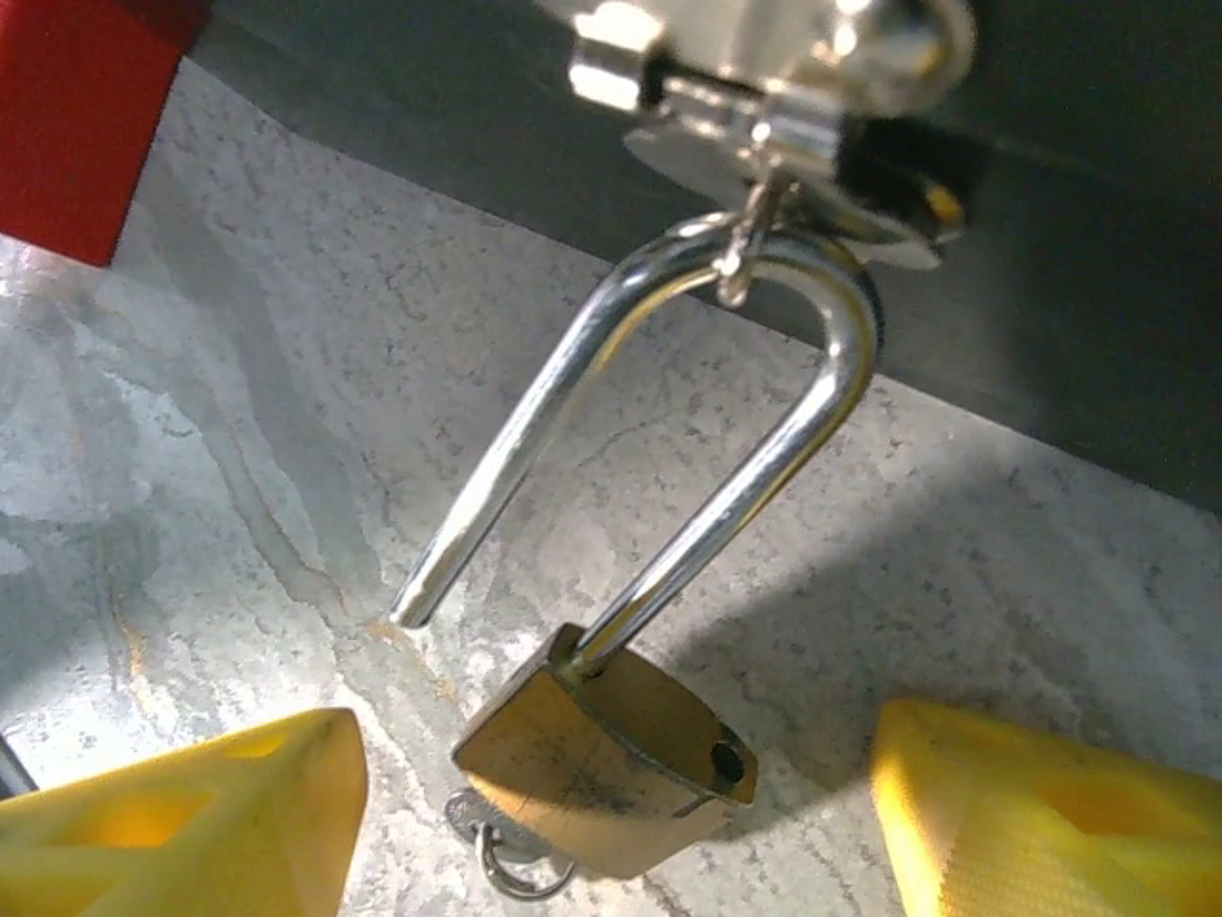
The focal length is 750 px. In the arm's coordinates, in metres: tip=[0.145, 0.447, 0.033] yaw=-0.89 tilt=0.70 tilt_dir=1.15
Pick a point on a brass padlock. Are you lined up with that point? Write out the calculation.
Brass padlock: pixel (596, 753)
Spot straight below the gripper: (621, 741)
Gap right in the image ≈ 0.001 m
Gap up in the image ≈ 0.001 m
Image right, in the arm's axes = (cos(yaw), sin(yaw)) = (cos(-0.89), sin(-0.89)) = (0.629, -0.777)
Image up, in the arm's axes = (-sin(yaw), cos(yaw)) = (0.777, 0.629)
Move = gap right × image right + gap up × image up = 0.001 × (0.629, -0.777) + 0.001 × (0.777, 0.629) = (0.001, 0.000) m
New position = tip + move = (0.145, 0.447) + (0.001, 0.000) = (0.146, 0.447) m
Distance to move = √(0.001² + 0.000²) = 0.001 m
Lined up (within 0.02 m)? 0.001 < 0.02, so yes
